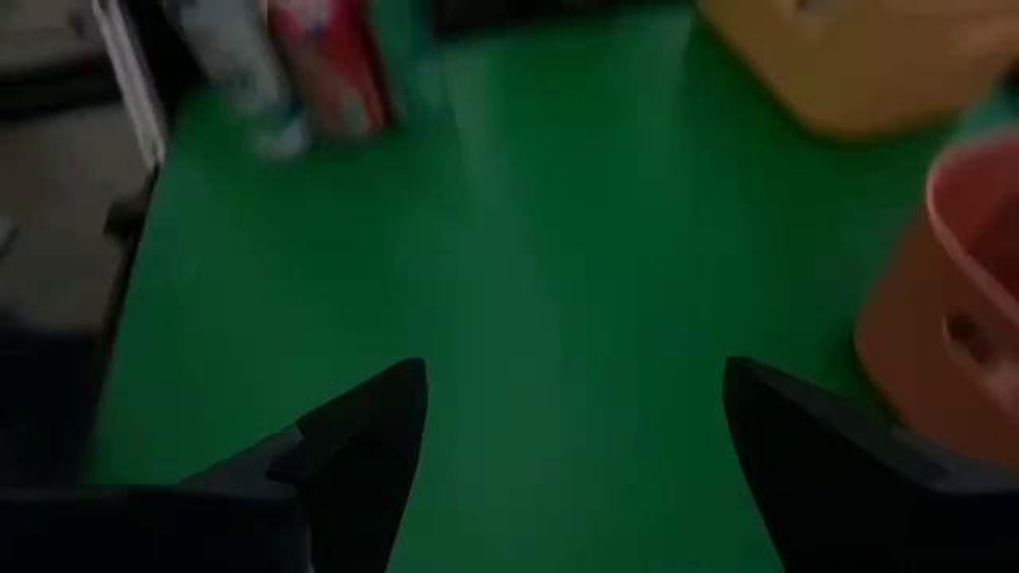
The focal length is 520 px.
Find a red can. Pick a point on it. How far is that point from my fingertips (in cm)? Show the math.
Where the fingertips would meet: at (565, 376), depth ~ 10.9 cm
Red can: at (320, 26), depth ~ 36.5 cm
Ahead = object depth - fingertip depth = 36.5 - 10.9 = 25.6 cm
Right of the fingertips ~ -15.0 cm
Down from the fingertips ~ -20.6 cm
Straight-line distance = sqrt(ahead**2 + right**2 + down**2) = sqrt(25.6**2 + (-15.0)**2 + (-20.6)**2) = 36.1 cm
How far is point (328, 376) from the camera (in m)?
0.329
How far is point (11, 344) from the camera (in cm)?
36.8
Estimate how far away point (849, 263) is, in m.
0.341
